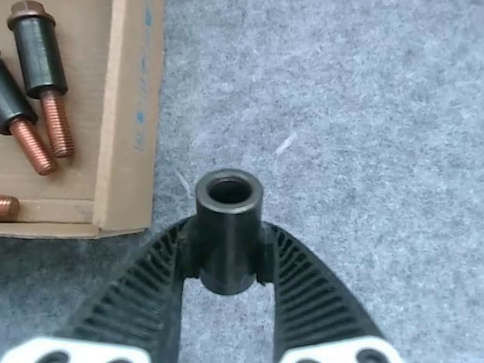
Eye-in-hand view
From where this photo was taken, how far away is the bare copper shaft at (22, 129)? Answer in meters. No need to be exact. Close to 0.18 meters.
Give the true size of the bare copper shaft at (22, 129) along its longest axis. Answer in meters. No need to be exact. close to 0.03 meters
